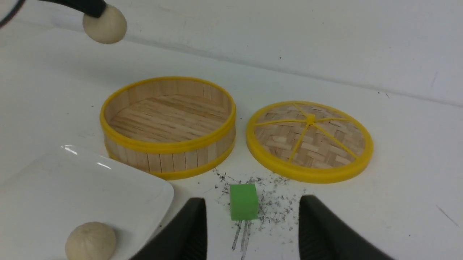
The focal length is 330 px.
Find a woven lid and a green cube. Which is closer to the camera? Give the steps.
Woven lid: pixel (311, 143), depth ≈ 54.0 cm
Green cube: pixel (243, 193), depth ≈ 43.9 cm
Compare the depths: 43.9 < 54.0
Closer to the camera: green cube
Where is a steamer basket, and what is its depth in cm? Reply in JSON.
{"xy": [168, 116], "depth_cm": 60.0}
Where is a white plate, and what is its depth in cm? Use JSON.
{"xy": [76, 188], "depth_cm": 47.7}
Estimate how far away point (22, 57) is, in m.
0.846
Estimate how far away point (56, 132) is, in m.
0.590
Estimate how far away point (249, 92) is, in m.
0.735
